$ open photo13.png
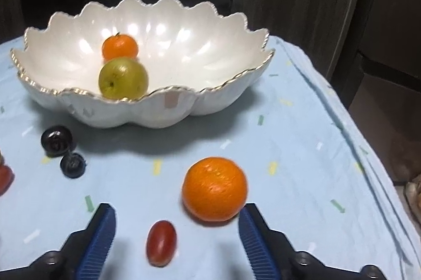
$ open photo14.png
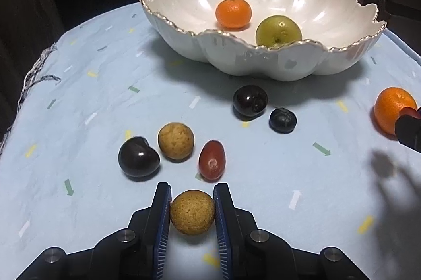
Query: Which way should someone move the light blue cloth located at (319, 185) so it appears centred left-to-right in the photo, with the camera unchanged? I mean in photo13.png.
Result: Left
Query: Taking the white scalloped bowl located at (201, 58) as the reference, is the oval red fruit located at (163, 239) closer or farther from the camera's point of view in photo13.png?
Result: Closer
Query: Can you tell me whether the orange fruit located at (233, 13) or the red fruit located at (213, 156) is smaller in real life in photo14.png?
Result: The red fruit
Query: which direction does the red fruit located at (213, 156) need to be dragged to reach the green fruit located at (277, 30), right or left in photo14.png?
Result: Right
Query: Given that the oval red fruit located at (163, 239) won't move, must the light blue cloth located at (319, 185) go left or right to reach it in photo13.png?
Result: Left
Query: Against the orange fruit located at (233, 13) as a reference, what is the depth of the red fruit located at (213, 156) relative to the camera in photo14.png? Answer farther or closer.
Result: Closer
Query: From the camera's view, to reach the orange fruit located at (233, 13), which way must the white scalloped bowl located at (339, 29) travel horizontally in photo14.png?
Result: Left
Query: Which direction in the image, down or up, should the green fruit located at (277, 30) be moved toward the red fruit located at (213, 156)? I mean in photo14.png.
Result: Down
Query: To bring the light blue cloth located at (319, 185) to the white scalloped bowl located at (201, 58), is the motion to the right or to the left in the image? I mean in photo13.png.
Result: Left
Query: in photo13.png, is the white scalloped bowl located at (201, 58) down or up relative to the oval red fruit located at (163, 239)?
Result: Up
